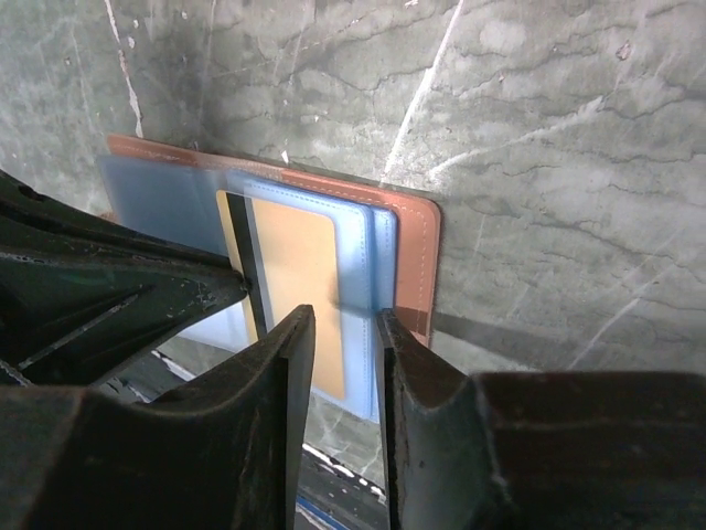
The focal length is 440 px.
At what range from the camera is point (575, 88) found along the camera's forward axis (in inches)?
3.76

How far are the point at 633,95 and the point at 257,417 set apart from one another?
98 mm

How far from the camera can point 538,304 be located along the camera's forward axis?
124mm

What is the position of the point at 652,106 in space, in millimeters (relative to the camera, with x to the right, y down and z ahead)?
(61, -32, 89)

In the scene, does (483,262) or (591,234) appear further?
(483,262)

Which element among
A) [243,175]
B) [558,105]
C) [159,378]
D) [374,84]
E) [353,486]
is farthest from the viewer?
[159,378]

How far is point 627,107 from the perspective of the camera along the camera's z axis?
0.092 meters

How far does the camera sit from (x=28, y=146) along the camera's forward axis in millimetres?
261

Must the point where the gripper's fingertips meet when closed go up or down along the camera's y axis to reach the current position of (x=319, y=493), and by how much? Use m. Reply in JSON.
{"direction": "down", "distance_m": 0.122}

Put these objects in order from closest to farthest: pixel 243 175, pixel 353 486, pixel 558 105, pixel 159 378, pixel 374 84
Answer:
pixel 558 105, pixel 374 84, pixel 243 175, pixel 353 486, pixel 159 378

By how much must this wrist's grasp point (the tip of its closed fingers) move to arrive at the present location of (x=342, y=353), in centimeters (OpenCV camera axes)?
(-0.4, 1.9, 2.1)

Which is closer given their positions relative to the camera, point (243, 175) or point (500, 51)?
point (500, 51)

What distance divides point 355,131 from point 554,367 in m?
0.093

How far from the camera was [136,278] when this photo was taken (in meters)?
0.156

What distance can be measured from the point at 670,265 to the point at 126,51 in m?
0.200

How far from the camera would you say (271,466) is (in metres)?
0.083

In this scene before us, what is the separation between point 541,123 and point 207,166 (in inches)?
5.01

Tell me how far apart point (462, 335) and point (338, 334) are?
0.048 meters

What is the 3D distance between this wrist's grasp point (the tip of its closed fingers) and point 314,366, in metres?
0.045

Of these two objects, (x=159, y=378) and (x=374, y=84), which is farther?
(x=159, y=378)

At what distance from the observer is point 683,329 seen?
0.348 ft

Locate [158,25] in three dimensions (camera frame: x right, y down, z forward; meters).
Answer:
(-0.074, -0.086, 0.156)

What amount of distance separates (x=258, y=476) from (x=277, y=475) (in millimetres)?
17

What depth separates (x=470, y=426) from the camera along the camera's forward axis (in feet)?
0.118

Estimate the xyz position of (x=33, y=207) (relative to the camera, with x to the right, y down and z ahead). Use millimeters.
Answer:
(-112, -19, 147)

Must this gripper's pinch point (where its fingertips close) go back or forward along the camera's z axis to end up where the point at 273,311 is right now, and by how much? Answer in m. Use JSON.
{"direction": "forward", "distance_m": 0.033}

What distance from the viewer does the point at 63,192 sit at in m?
0.263
